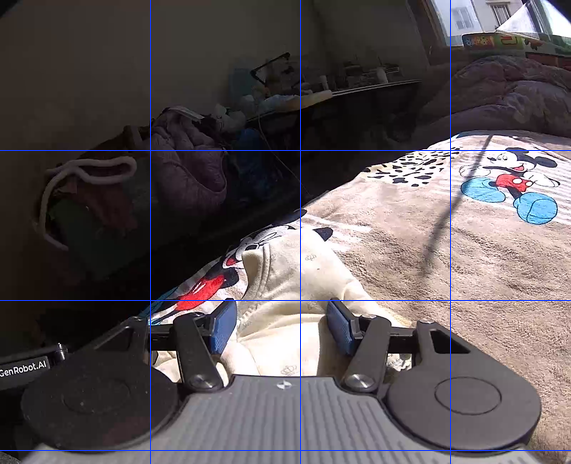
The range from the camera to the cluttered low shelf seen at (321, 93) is 79.3 centimeters.
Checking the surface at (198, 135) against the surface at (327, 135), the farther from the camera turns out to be the surface at (327, 135).
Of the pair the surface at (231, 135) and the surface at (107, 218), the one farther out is the surface at (231, 135).
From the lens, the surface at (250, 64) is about 122.3 centimeters away.
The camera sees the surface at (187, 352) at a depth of 6.9 centimeters.
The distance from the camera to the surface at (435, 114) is 97.4 centimeters.
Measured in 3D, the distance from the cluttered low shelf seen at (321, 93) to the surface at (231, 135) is 33.9 centimeters.
